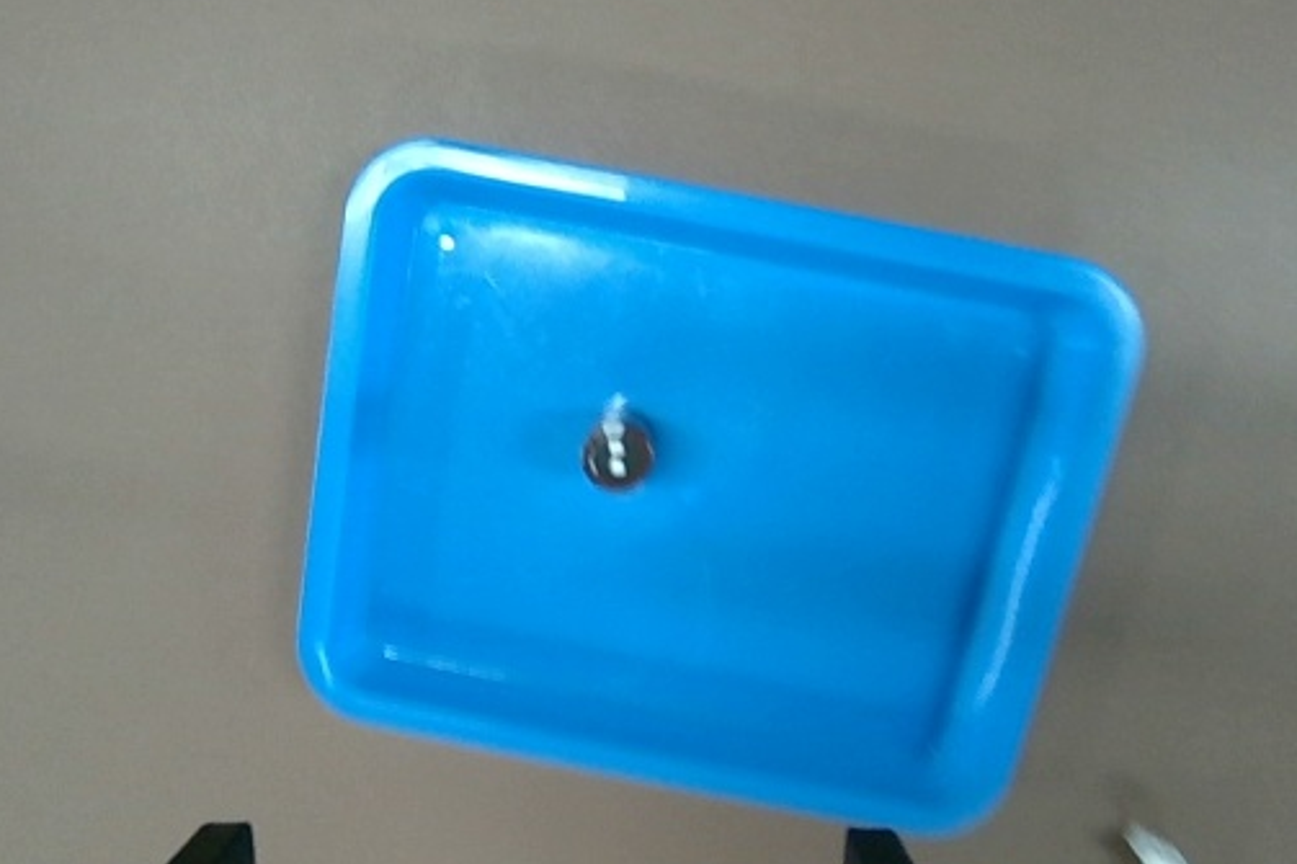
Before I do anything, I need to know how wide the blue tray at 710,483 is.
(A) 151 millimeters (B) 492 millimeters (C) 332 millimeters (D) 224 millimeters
C
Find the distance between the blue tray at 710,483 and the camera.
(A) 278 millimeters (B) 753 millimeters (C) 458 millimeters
C
